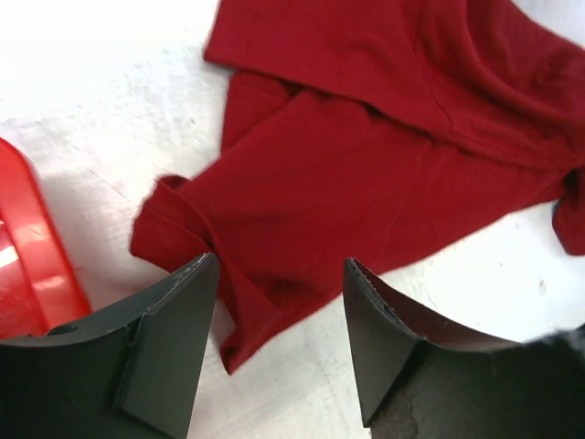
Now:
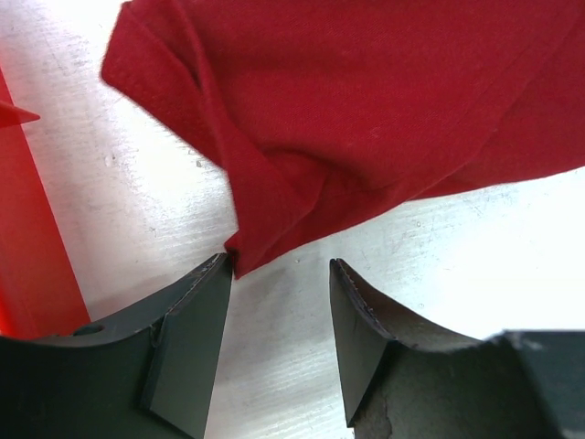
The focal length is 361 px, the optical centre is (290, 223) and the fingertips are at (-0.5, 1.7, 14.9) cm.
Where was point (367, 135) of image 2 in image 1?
[311, 260]
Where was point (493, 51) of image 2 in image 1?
[379, 190]
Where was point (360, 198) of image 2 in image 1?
[310, 299]
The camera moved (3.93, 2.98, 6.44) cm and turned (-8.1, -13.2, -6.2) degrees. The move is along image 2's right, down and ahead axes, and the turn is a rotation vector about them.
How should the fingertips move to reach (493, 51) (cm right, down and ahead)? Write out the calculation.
Same point in image 1: (379, 190)
Lens distortion: small
Without the rotation = (379, 190) rotated by (8.1, 13.2, 6.2) degrees = (484, 148)
Shift in y = 148 - 51 = 97 px
Pixels from centre = 148 - 223 = -75 px
Depth = (focal length × move down - pixels from centre × move ahead) / shift = (361 × 2.98 - (-75) × 6.44) / 97 = (1075.78 - (-483)) / 97 = 1558.78 / 97 = 16.1 cm
Right of the camera ≈ 9.2 cm
Down from the camera ≈ -7.8 cm
From the fingertips = (right, down, depth) - fingertips = (9.2, -7.8, 16.1) - (-0.5, 1.7, 14.9) = (9.7, -9.5, 1.2) cm
Is that point where the fingertips would close? no
